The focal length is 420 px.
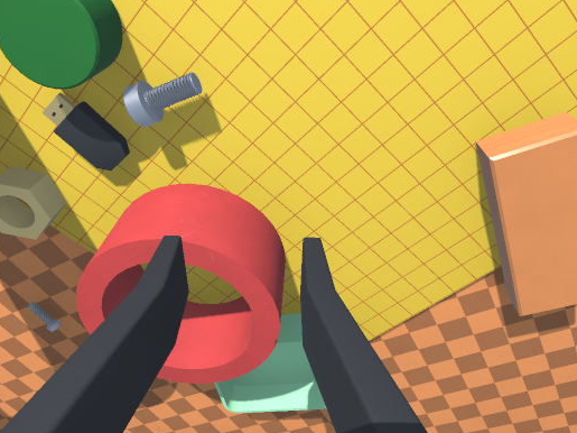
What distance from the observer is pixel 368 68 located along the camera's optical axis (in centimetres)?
18.3

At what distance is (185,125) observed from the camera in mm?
202

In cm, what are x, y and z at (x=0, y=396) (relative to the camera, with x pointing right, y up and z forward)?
(-23.6, -14.7, 34.7)

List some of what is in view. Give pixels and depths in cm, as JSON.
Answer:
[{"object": "nut", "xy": [15, 210], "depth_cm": 22.8}, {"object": "bolt", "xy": [161, 97], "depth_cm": 18.1}, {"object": "plug", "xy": [87, 132], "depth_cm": 19.8}, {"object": "block", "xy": [542, 212], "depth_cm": 19.6}, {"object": "cylinder", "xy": [56, 27], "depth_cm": 15.5}]

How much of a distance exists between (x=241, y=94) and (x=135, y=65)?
1.94 inches

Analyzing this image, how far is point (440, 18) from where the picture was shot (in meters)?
0.171

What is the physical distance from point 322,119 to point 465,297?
14.6cm

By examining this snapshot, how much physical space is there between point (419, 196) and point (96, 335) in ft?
0.569

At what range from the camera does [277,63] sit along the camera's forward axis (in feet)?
0.603

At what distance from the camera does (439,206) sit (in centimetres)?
22.1

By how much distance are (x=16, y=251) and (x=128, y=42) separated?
0.157 meters

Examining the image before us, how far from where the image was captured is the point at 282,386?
1.005 ft

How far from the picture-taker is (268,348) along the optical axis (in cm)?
21.8

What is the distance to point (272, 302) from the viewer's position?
19.9 cm

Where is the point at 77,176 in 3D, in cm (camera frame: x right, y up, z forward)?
(-11.2, 2.1, 22.2)
